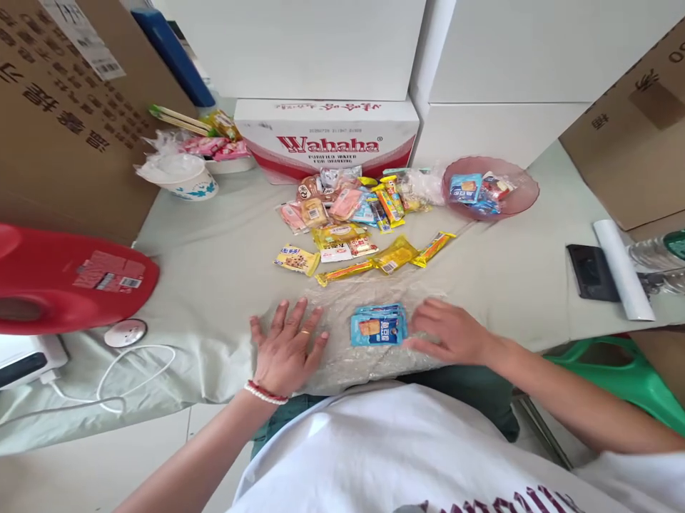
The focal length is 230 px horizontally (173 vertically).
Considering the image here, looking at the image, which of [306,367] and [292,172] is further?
[292,172]

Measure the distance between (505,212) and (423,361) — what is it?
486 millimetres

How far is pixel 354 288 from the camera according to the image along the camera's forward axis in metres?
0.431

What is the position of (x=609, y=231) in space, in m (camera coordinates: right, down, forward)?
(0.620, -0.078, 0.432)

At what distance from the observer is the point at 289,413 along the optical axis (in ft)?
1.285

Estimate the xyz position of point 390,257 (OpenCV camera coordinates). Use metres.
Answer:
(0.095, 0.004, 0.429)

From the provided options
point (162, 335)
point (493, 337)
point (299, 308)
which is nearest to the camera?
point (493, 337)

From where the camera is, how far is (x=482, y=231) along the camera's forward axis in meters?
0.480

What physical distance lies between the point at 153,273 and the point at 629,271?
0.943 metres

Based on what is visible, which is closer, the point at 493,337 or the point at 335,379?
the point at 493,337

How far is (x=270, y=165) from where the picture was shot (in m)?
0.529

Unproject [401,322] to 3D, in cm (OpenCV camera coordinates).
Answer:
(10.5, 15.5, 38.8)

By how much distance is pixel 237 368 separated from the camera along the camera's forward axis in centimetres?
39.5

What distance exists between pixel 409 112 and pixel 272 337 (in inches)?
22.63

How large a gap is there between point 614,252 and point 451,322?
0.488 metres

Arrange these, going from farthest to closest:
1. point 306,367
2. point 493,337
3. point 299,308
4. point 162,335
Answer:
point 162,335 > point 299,308 > point 306,367 > point 493,337

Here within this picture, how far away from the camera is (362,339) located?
0.395 m

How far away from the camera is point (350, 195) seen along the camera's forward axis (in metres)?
0.476

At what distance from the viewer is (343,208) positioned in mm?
480

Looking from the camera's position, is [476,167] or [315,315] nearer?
[315,315]

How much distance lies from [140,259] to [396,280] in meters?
0.451

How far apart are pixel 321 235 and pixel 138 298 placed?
1.126 feet

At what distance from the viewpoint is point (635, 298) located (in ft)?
1.167
